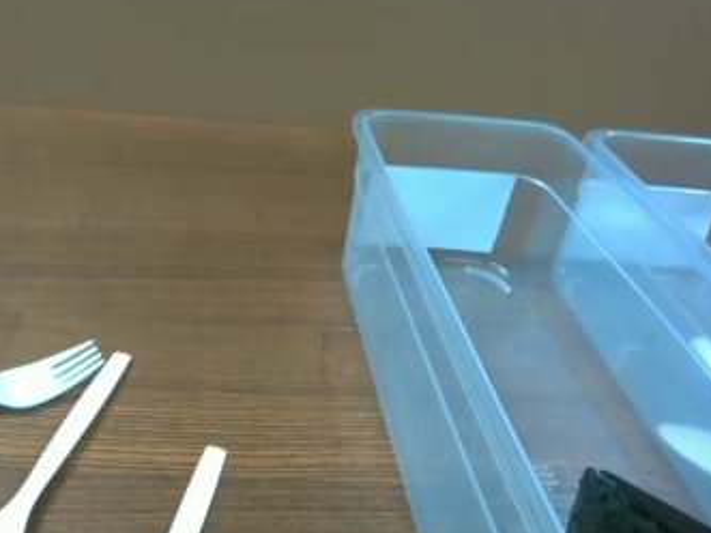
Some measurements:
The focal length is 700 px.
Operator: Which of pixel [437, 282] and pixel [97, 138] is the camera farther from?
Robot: pixel [97, 138]
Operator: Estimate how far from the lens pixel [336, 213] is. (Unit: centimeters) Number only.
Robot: 50.4
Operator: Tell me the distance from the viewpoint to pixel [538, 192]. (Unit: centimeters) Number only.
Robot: 45.0
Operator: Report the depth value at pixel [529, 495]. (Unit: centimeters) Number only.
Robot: 19.5
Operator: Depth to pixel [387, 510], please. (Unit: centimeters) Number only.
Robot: 30.4
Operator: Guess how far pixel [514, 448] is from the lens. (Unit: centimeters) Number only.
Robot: 20.7
